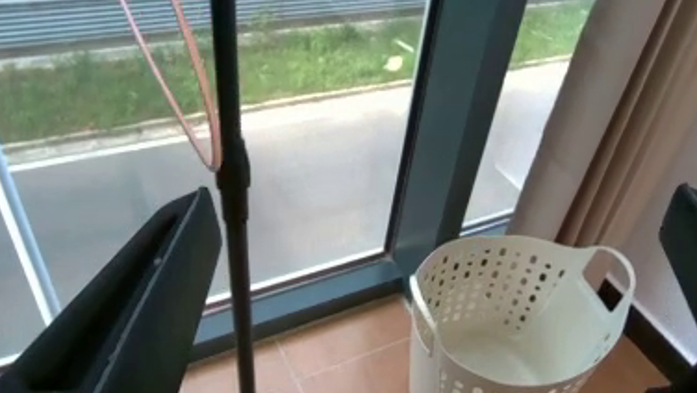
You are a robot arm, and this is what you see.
- how far away is the surface at <566, 151> from the camera in this shot
- 1.15 m
- If I'm looking through this camera, how far away is the surface at <570, 251>?
- 1.19 m
- nearer the camera? the surface at <80, 193> or the surface at <410, 227>
- The surface at <80, 193>
- Which one is farther, camera-wise: the surface at <49, 199> or the surface at <512, 180>?
- The surface at <512, 180>
- Tell me how far into the scene the surface at <121, 62> sits, measured from the camera.
- 1.10 m
- If I drew a straight line from the surface at <566, 151> to the surface at <80, 193>, how long would it be?
- 0.95 m
- Taking depth into account, what's the distance between the surface at <49, 199> and the surface at <570, 251>?
- 1.02 m
